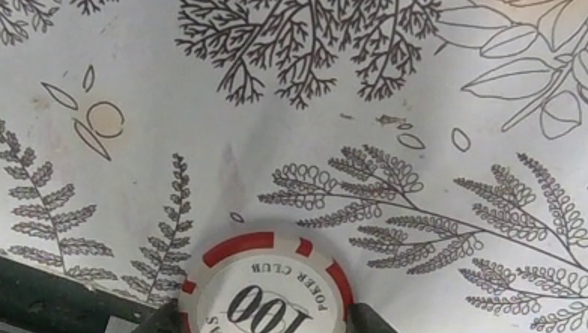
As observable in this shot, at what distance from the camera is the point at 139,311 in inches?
5.86

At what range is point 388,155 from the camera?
5.39 inches

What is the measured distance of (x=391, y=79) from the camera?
5.17 inches

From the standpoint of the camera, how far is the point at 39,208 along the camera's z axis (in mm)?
135

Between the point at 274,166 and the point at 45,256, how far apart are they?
54mm

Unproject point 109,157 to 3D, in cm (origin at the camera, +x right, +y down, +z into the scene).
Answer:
(-3.8, -0.2, 13.3)

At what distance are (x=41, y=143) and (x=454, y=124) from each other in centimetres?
8.4

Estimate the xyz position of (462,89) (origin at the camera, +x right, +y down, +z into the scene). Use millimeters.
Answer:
(33, -15, 133)

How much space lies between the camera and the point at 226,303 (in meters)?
0.14

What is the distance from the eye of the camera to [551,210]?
0.472 feet

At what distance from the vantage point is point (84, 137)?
5.15 inches

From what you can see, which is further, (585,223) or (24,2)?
(585,223)

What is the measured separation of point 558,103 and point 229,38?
0.221 feet

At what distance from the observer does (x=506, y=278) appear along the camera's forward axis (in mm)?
149

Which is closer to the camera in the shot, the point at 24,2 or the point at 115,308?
the point at 24,2

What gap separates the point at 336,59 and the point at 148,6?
0.04m

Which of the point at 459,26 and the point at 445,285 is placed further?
the point at 445,285

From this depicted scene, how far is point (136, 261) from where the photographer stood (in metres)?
0.14

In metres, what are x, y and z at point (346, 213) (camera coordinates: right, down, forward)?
(0.011, 0.010, 0.141)

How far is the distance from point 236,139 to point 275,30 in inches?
0.89
